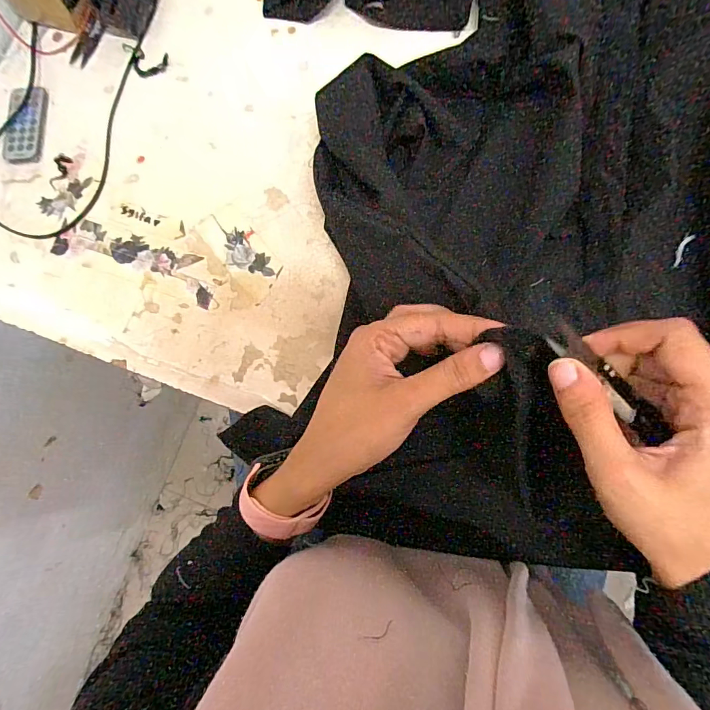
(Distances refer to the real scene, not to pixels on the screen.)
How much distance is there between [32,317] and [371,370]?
0.372 metres

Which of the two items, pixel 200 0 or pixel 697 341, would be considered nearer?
pixel 697 341

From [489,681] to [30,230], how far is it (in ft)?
1.732

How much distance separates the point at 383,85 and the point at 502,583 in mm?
402

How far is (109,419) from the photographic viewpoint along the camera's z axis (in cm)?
88.5

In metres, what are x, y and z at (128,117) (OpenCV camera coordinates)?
(-0.233, -0.240, 0.449)

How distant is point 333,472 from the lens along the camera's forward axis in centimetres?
23.1

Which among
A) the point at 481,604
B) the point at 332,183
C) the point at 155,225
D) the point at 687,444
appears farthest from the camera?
the point at 155,225

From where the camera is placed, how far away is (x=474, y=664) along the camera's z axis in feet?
0.580

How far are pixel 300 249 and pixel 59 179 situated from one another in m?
0.259

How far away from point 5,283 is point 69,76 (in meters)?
0.227

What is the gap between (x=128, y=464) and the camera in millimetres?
969

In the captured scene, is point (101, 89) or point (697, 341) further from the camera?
point (101, 89)

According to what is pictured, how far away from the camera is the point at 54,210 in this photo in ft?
1.418

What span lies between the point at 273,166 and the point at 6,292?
0.291 metres

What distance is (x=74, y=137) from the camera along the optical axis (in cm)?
44.3

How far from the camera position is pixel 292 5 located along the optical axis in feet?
1.510

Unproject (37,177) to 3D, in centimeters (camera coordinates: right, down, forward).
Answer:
(-32.0, -17.6, 43.7)

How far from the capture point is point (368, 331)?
23.9cm

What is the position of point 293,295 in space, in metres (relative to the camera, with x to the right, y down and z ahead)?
(-0.058, -0.054, 0.402)

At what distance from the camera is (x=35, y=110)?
0.448m

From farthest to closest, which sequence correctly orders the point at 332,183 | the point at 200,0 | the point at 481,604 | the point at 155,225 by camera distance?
the point at 200,0, the point at 155,225, the point at 332,183, the point at 481,604
